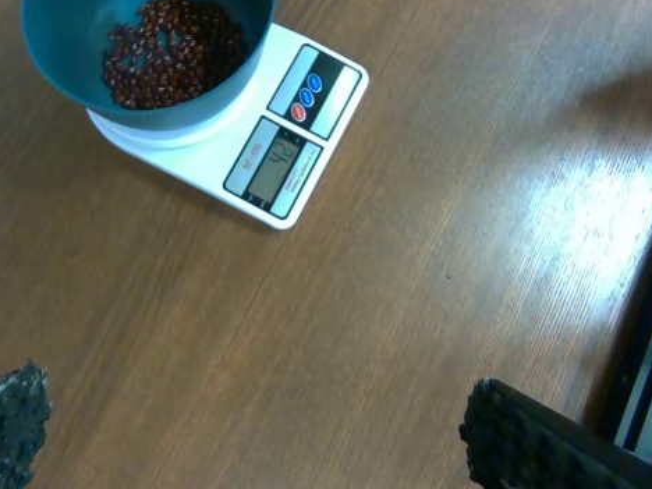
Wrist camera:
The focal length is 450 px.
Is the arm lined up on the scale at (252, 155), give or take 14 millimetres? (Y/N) N.
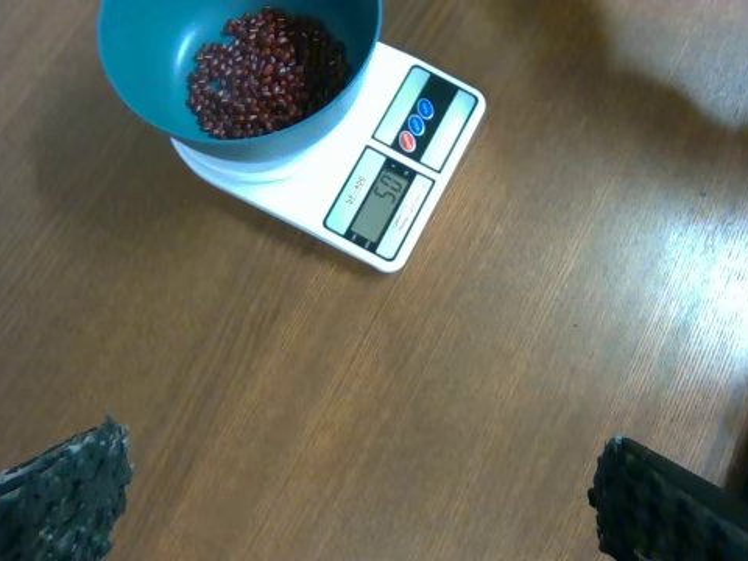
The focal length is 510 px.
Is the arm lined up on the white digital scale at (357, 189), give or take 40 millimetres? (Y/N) Y.
